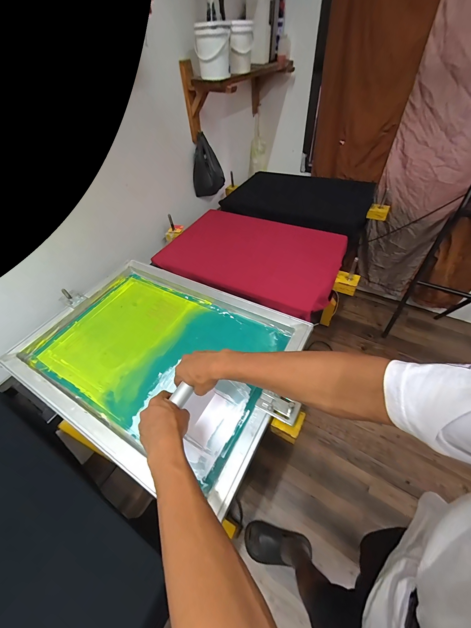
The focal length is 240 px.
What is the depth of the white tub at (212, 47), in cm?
80.1
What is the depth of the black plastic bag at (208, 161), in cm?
113.7
